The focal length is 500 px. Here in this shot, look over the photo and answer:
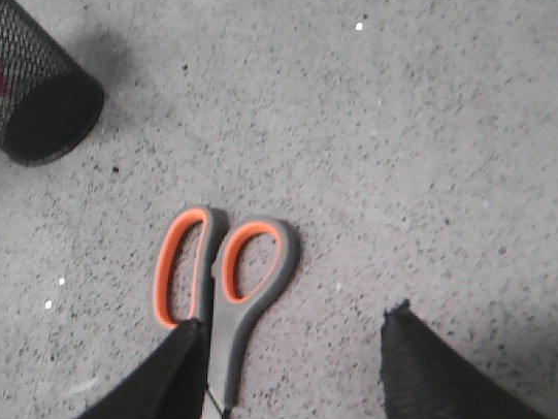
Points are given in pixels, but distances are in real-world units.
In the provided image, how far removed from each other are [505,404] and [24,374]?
0.895 ft

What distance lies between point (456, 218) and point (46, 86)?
263 millimetres

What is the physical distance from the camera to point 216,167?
300 mm

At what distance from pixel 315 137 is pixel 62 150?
0.590 feet

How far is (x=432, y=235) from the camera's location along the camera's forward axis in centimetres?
23.4

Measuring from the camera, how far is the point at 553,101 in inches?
9.63

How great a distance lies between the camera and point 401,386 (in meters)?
0.099

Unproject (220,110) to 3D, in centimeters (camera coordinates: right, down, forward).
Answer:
(-3.7, -6.2, 32.2)

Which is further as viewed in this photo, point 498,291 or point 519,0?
point 519,0

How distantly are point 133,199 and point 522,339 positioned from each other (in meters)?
0.224

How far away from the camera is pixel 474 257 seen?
0.730 ft

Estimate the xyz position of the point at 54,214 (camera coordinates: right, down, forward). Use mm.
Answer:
(-143, 3, 329)

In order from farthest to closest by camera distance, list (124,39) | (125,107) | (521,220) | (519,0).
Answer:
(124,39)
(125,107)
(519,0)
(521,220)

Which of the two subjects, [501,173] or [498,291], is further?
[501,173]

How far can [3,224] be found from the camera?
0.340 meters

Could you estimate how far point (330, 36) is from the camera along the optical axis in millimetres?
319

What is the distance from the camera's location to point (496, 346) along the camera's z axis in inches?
8.01

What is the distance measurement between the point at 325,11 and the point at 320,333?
212 millimetres

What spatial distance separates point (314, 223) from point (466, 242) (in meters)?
0.075

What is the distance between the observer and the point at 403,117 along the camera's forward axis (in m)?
0.271

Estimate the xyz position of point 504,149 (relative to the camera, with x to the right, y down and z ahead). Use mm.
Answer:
(109, -29, 242)

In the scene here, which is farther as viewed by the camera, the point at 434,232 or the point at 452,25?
the point at 452,25

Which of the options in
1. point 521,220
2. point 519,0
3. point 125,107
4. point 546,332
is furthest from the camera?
point 125,107
